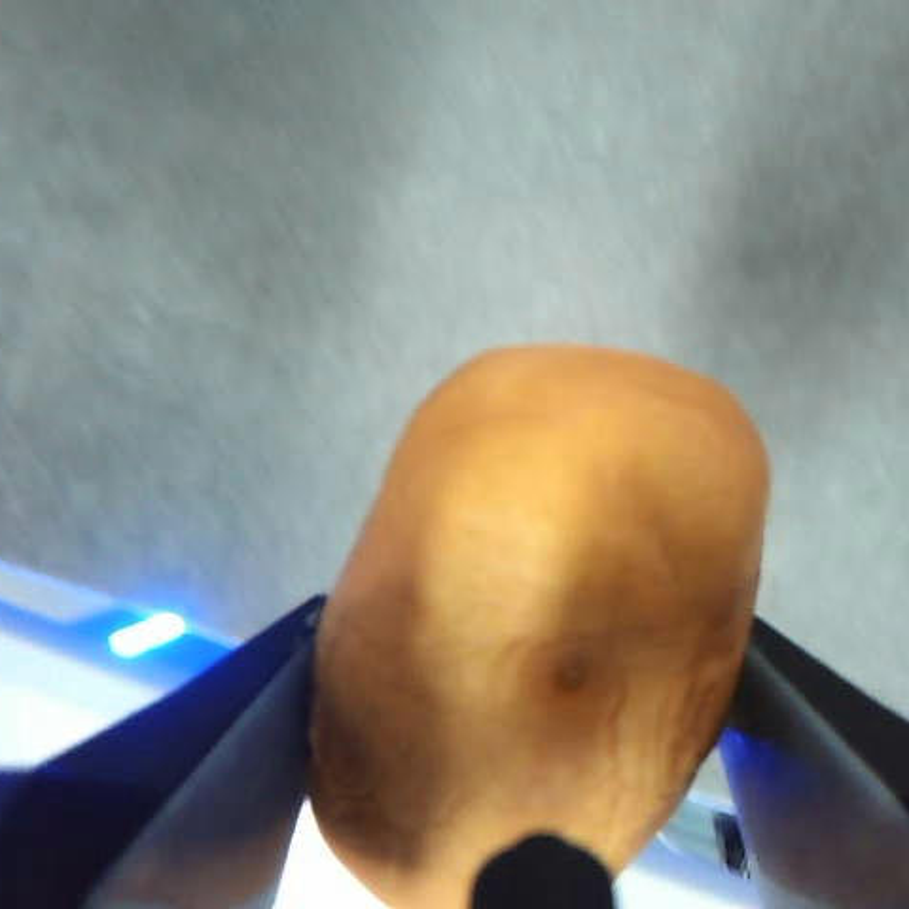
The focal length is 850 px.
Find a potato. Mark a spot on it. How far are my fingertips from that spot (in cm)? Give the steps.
Where the fingertips would meet: pixel (531, 616), depth: about 13.4 cm
Potato: pixel (536, 625), depth: about 9.0 cm
Ahead = object depth - fingertip depth = 9.0 - 13.4 = -4.4 cm
Right of the fingertips: about 0.1 cm
Down from the fingertips: about -0.8 cm
Straight-line distance = sqrt(ahead^2 + right^2 + down^2) = sqrt((-4.4)^2 + 0.1^2 + (-0.8)^2) = 4.5 cm
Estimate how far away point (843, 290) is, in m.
0.285
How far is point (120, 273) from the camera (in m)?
0.306
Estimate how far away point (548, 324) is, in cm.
29.5
